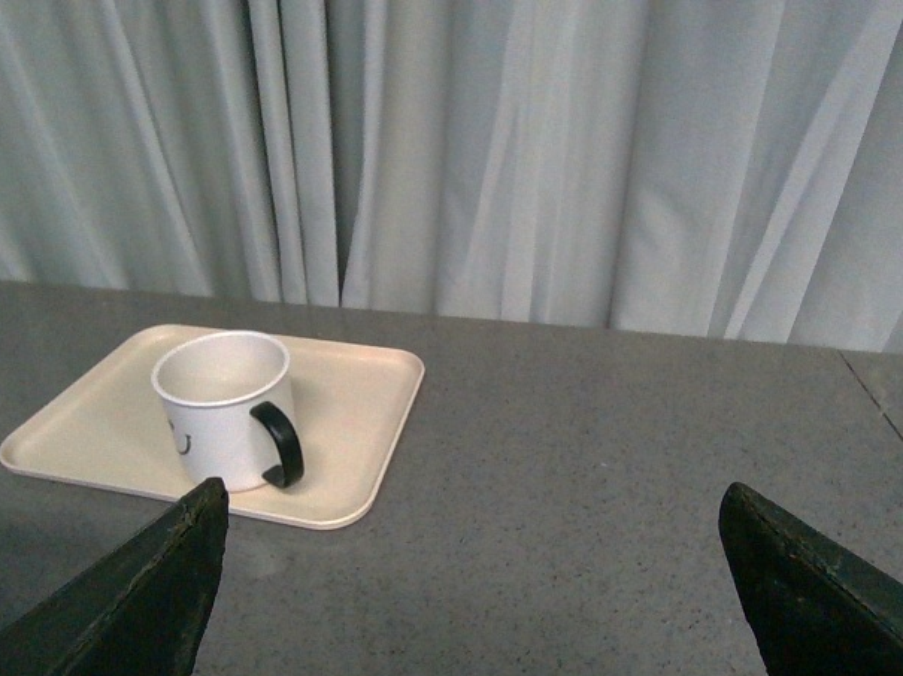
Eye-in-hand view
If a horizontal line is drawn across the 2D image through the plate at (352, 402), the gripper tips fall below it.
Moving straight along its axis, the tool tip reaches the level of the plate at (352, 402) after 36.4 cm.
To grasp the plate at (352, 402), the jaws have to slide left.
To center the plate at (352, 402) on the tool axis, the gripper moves 7.4 cm to the left and 22.2 cm down.
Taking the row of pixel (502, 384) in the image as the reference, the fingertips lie below it.
